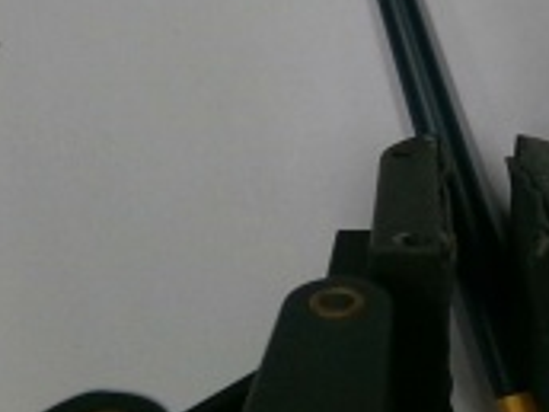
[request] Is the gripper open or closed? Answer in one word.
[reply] Open
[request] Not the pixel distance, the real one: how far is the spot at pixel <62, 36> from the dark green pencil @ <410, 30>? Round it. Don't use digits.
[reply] Six centimetres
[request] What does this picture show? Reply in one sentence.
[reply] A black robotic gripper is positioned around a thin, dark, pencil-like stick with a golden section, over a plain light grey surface.
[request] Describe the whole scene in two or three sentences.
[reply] A black gripper enters from the bottom right of the view, with a brass-coloured ring visible on one of its parts. Between its two jaws is a long, dark, glossy stick with a golden section near the bottom edge. The rest of the view is a bare, light grey surface.
